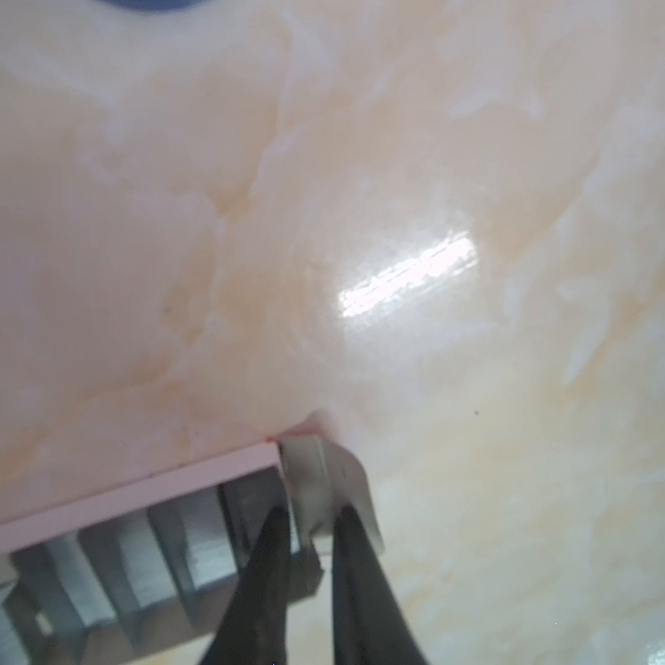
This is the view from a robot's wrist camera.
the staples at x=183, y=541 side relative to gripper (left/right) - Left
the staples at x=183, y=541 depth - 8.7 centimetres
